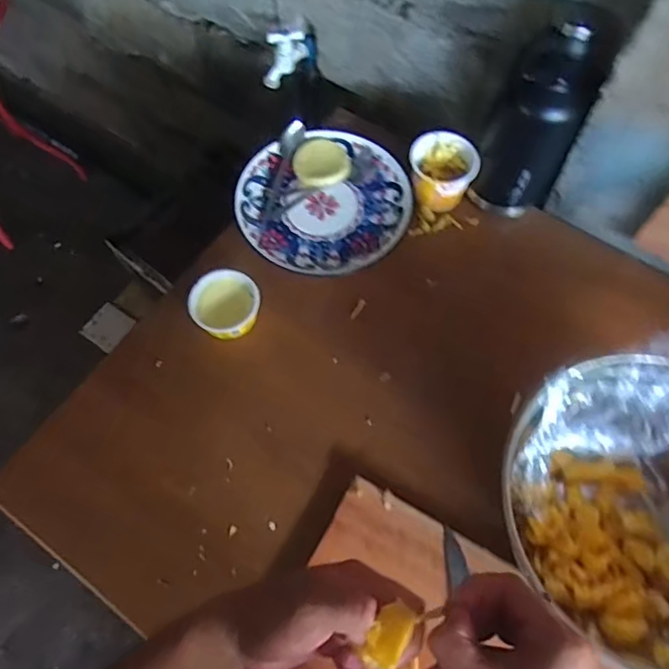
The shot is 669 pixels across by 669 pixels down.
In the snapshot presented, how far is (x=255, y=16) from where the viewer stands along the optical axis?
1.11 m

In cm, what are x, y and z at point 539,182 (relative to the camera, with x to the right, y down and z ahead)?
(31.3, -23.1, 87.5)

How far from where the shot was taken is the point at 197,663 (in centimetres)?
38.3

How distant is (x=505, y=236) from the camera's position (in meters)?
0.94

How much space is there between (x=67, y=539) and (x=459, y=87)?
86.3 cm

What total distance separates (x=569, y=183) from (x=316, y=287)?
0.40 m

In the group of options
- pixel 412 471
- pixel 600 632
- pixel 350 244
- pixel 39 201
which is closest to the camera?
pixel 600 632

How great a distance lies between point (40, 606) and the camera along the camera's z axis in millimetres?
1441

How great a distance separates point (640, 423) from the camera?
0.61m

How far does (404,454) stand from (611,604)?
27.6 centimetres

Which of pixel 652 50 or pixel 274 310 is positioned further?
pixel 274 310

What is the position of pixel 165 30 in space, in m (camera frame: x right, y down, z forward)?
(-0.392, -0.706, 1.309)

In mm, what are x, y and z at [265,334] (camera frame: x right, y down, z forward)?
(-98, -1, 803)

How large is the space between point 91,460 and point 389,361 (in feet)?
1.36

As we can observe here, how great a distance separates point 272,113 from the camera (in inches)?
47.33

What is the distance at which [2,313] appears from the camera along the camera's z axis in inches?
68.54

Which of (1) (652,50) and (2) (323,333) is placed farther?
(2) (323,333)

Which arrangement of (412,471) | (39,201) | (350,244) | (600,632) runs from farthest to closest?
1. (39,201)
2. (350,244)
3. (412,471)
4. (600,632)

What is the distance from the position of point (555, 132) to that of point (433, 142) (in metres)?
0.17

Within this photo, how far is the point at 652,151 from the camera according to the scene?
730 millimetres

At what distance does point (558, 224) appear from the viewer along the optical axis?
36.00 inches

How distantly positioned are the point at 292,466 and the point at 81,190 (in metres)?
1.64

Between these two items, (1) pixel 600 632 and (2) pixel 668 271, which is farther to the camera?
(2) pixel 668 271
